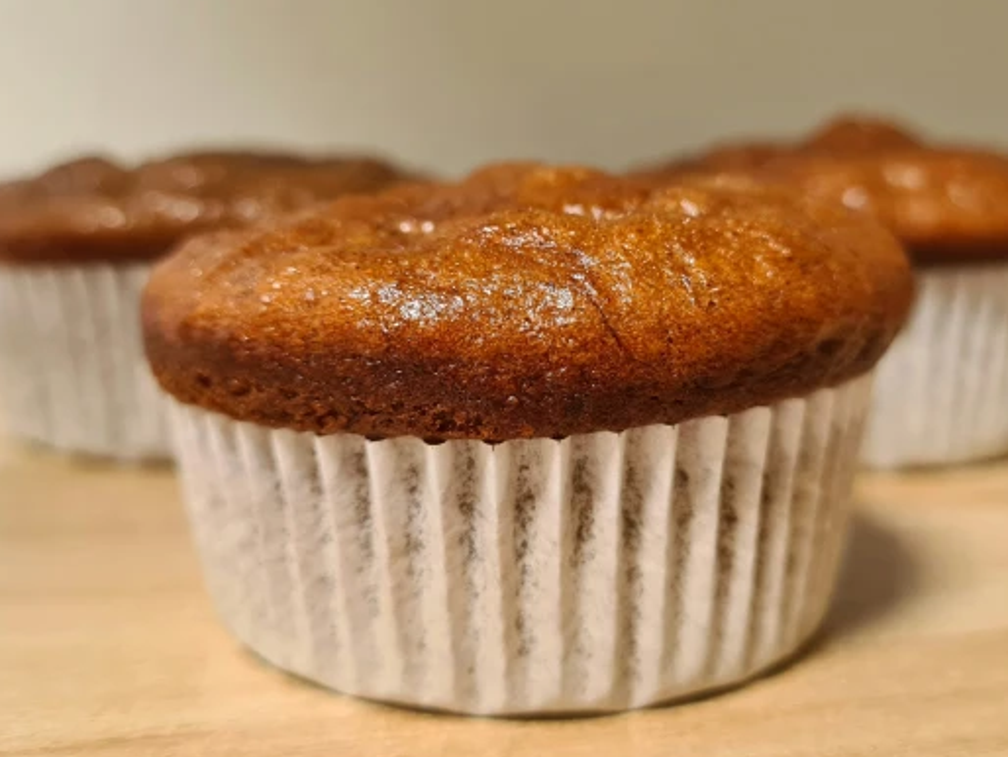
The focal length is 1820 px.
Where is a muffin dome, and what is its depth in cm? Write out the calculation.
Pixel: (526, 306)
Opposite edges: (144, 324), (908, 283)
Size in pixels = sqrt((908 - 144)^2 + (324 - 283)^2) = 765 px
Physical size ≈ 7.4 cm
Depth = focal length * physical size / size in pixels = 1820 * 7.4 / 765 = 17.6 cm
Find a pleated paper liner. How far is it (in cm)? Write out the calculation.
Pixel: (524, 555)
Opposite edges: (206, 561), (842, 544)
Size in pixels = sqrt((842 - 206)^2 + (561 - 544)^2) = 636 px
Physical size ≈ 6.3 cm
Depth = focal length * physical size / size in pixels = 1820 * 6.3 / 636 = 18.0 cm
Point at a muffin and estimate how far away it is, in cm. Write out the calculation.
Pixel: (526, 430)
Opposite edges: (179, 459), (861, 406)
Size in pixels = sqrt((861 - 179)^2 + (459 - 406)^2) = 684 px
Physical size ≈ 6.7 cm
Depth = focal length * physical size / size in pixels = 1820 * 6.7 / 684 = 17.8 cm
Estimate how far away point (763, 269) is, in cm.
17.7
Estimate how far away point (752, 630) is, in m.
0.188
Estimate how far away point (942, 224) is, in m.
0.256
